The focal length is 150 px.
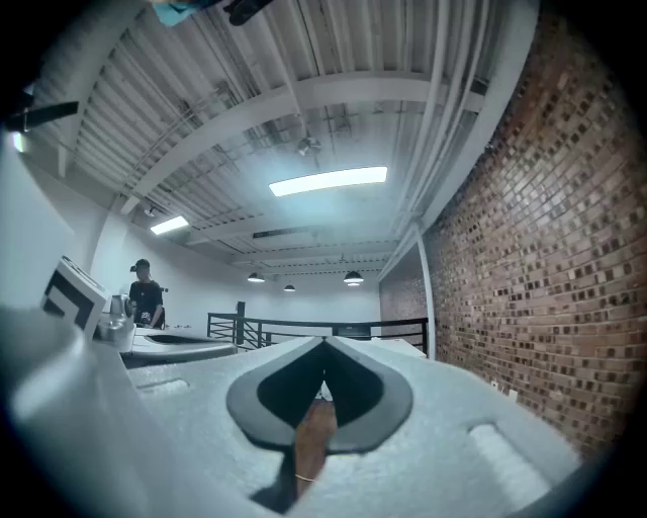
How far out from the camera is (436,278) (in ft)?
6.742

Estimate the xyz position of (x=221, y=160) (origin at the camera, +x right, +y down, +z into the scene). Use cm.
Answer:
(-139.2, -135.3, 162.6)

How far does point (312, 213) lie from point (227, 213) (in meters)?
1.838

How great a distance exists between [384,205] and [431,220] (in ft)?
2.662

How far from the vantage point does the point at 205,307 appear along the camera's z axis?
12.976ft

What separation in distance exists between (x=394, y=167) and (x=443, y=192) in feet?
2.463

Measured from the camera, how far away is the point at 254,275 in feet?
14.532

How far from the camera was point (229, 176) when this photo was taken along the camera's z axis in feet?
6.325

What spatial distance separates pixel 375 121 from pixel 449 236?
1646mm

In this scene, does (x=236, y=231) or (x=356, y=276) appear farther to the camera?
(x=356, y=276)

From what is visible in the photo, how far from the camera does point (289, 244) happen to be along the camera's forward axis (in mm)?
3572

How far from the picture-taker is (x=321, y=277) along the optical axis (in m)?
7.444

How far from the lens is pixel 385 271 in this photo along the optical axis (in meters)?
5.722

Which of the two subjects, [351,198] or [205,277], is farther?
[205,277]

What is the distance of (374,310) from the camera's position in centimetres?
683.3

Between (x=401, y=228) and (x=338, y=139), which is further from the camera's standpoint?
(x=401, y=228)

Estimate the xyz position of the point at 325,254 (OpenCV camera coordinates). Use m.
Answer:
(0.026, -0.154, 4.511)

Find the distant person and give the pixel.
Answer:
(147, 293)
